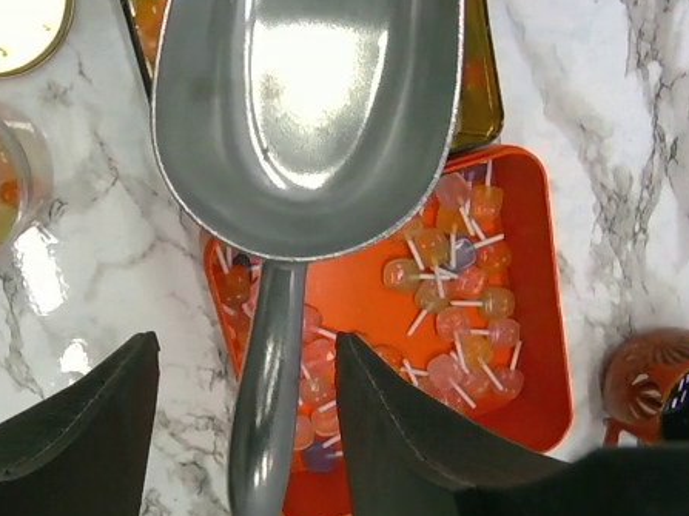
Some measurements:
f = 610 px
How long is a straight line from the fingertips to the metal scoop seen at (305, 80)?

about 3.3 in

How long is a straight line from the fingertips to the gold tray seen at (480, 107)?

about 8.7 in

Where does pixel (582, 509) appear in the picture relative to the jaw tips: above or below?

below

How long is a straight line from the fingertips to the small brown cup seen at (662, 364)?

about 13.2 in

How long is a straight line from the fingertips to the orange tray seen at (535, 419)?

about 11.7 in

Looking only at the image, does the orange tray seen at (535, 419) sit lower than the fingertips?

yes

